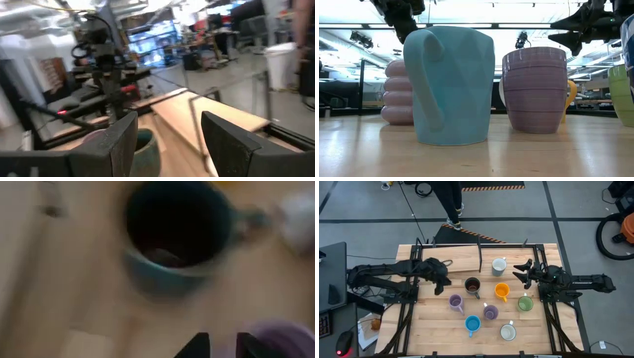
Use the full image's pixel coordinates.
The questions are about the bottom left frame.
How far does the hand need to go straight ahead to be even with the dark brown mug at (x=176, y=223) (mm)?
199
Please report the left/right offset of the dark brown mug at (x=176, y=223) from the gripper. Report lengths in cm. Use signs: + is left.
+3.5
